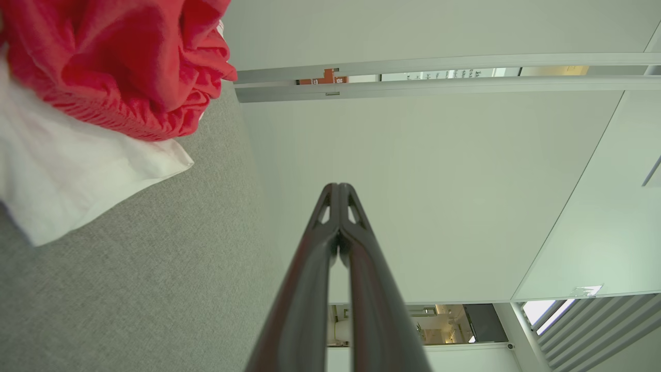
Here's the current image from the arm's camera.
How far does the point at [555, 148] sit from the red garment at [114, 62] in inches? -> 35.2 inches
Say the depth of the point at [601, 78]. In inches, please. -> 22.3 inches
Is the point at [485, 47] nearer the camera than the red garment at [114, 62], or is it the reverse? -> the red garment at [114, 62]
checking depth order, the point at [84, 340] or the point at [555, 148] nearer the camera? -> the point at [84, 340]
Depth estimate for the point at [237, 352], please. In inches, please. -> 11.9 inches
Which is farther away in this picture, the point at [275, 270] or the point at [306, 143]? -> the point at [306, 143]
